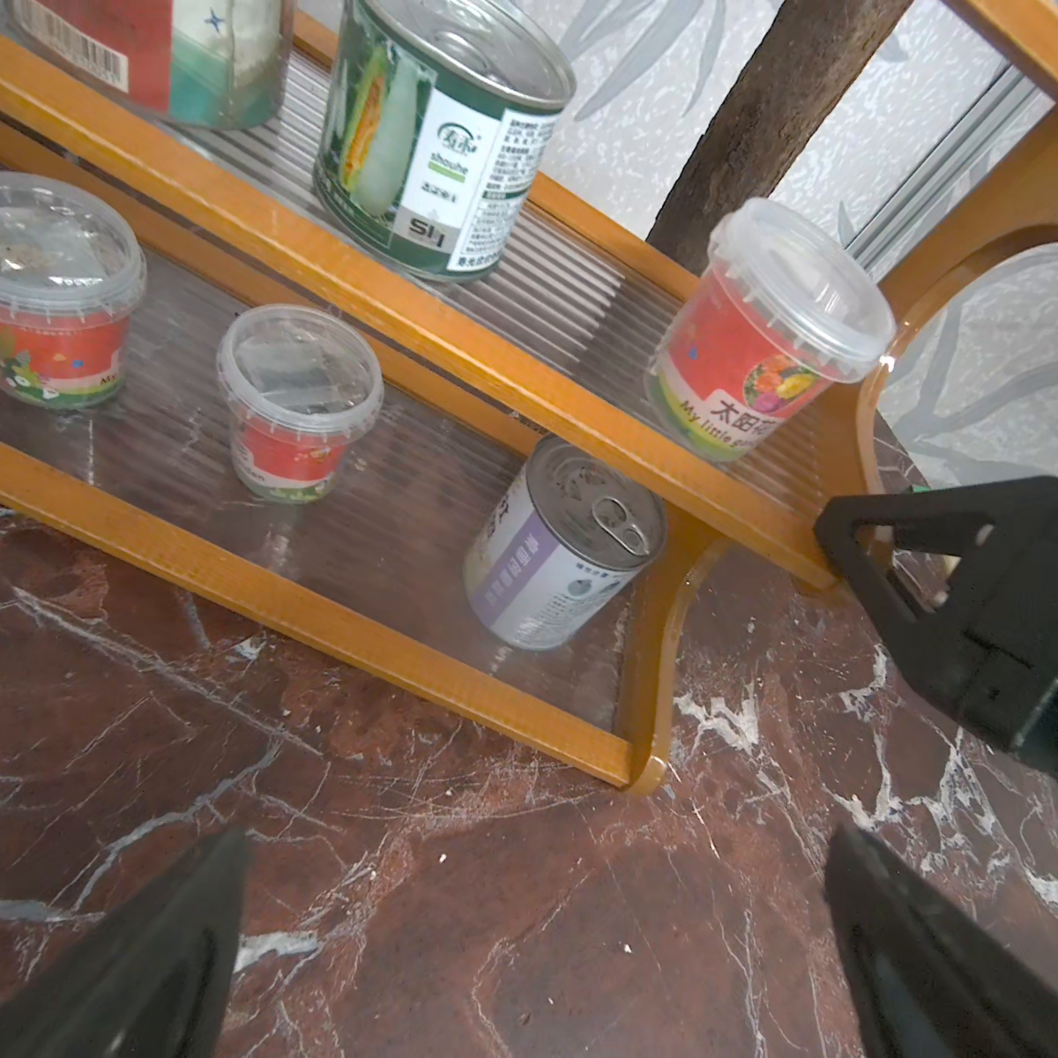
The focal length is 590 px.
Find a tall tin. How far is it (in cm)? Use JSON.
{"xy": [455, 82], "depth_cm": 16.6}
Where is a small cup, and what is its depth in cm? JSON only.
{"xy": [290, 409], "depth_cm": 26.8}
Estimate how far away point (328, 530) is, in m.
0.316
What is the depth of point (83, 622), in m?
0.245
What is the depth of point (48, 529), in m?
0.256
